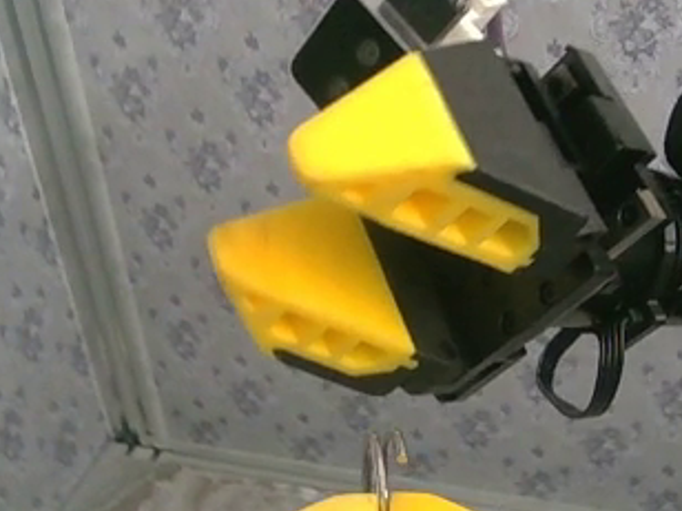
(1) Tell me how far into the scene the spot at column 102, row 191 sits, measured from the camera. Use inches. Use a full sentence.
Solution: The spot at column 102, row 191 sits 31.2 in from the camera.
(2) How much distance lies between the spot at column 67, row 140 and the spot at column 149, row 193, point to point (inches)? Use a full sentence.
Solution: The 3D distance between the spot at column 67, row 140 and the spot at column 149, row 193 comes to 3.3 in.
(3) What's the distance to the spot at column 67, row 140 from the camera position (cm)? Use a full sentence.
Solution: The spot at column 67, row 140 lies at roughly 75.7 cm from the camera.
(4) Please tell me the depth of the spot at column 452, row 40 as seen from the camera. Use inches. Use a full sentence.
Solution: The spot at column 452, row 40 appears at a camera distance of 11.1 in.
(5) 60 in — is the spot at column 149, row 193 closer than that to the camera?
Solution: Yes
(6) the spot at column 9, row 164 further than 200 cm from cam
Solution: No
